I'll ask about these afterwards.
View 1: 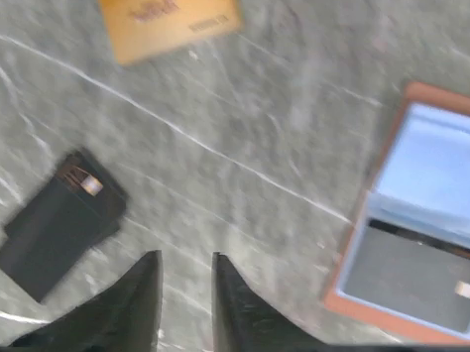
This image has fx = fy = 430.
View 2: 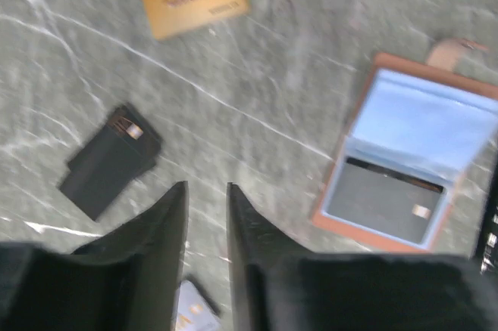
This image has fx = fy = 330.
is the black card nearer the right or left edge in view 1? Left.
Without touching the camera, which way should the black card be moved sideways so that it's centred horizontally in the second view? Right.
